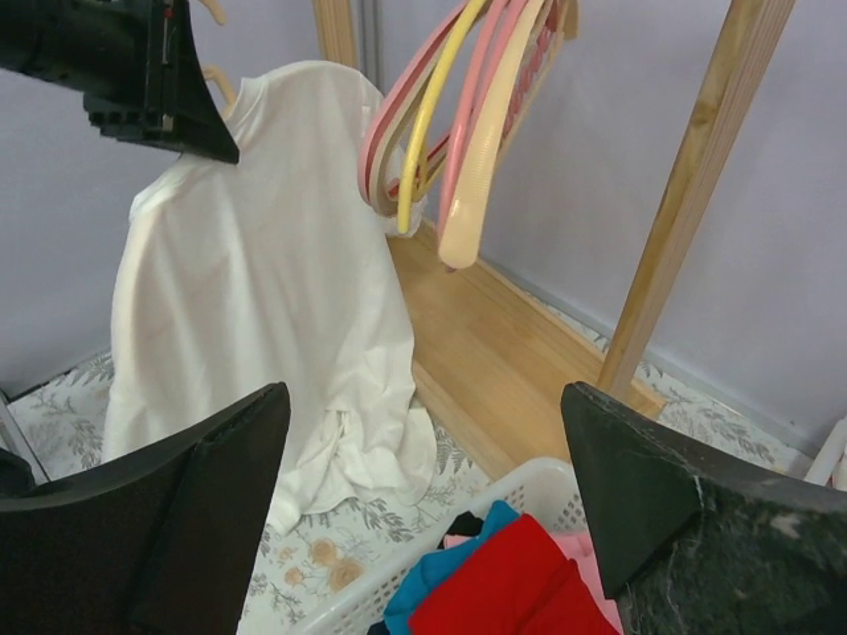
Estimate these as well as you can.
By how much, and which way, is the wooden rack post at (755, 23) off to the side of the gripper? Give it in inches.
7.1 in to the right
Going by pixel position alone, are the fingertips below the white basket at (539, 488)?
no
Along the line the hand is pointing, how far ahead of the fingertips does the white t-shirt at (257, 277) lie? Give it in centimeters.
27.0 cm
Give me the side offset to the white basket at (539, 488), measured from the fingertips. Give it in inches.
4.6 in to the right
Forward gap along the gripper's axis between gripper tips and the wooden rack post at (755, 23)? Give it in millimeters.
227 mm
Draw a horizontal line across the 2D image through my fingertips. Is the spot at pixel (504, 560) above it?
no
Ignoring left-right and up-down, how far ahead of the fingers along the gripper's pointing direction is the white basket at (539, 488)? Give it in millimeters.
136 mm
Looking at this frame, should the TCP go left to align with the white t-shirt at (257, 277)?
yes
